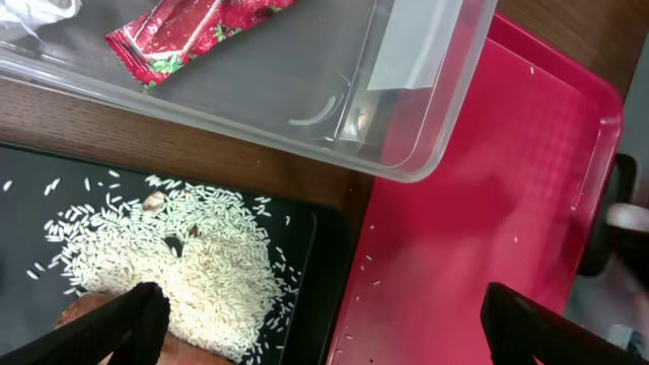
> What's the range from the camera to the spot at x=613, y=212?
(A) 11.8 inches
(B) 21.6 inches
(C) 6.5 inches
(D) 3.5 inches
(A) 11.8 inches
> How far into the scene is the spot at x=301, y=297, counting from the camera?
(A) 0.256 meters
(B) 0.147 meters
(A) 0.256 meters
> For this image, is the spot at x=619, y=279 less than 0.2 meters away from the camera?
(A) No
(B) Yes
(A) No
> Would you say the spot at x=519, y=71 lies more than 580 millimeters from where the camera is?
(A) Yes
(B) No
(B) No
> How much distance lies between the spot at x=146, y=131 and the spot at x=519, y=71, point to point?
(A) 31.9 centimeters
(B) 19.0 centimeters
(A) 31.9 centimeters
